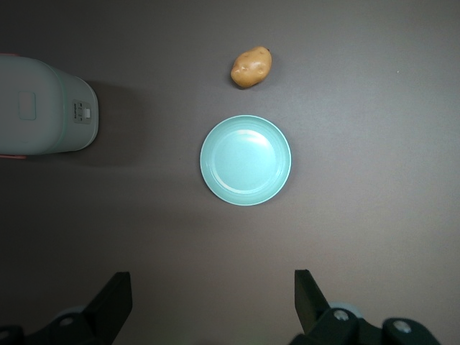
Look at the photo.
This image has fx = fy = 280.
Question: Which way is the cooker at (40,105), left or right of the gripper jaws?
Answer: left

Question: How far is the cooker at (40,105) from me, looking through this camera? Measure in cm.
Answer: 44.4

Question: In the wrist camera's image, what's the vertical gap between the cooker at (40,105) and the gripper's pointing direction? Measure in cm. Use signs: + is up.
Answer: 12.5

